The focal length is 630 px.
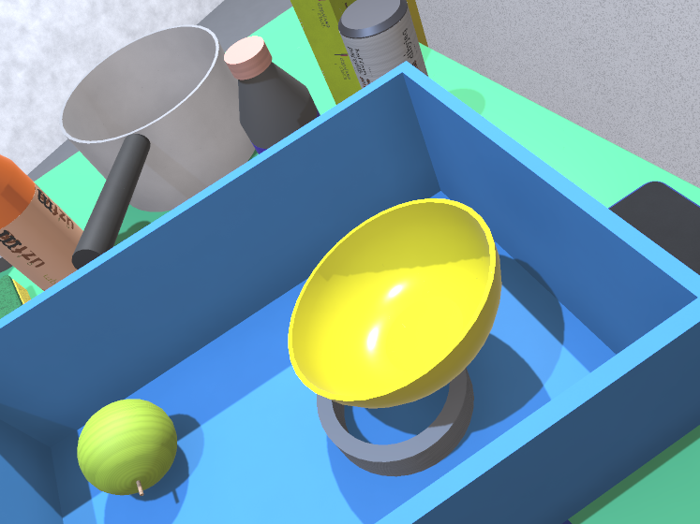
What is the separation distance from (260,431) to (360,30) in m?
0.29

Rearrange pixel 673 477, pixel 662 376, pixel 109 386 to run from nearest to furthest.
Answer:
pixel 662 376 → pixel 673 477 → pixel 109 386

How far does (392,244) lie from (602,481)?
0.19 metres

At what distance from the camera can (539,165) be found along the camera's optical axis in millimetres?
334

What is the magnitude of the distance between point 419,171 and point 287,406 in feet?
0.66

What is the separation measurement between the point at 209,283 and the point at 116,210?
0.09 meters

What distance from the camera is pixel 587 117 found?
0.73m

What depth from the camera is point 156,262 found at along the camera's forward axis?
0.43 meters

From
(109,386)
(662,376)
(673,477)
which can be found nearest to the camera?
(662,376)

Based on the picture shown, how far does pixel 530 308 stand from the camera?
418mm

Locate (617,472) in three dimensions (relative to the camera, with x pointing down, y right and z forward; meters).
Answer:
(0.109, 0.138, 0.326)

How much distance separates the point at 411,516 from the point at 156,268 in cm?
25.8

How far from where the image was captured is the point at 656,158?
2.211 feet

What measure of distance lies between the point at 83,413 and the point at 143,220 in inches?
8.45

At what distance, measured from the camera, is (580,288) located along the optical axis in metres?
0.37

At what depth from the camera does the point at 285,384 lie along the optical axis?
1.466ft

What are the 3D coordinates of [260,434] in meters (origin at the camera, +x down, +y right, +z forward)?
(0.117, -0.061, 0.428)

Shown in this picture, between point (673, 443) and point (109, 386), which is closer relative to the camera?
point (673, 443)

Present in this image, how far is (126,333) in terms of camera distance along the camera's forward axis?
0.45 meters

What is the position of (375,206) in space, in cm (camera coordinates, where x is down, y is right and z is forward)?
(-4.3, 1.9, 48.8)

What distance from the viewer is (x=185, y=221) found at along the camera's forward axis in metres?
0.42

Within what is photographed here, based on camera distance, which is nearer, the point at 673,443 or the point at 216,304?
the point at 673,443
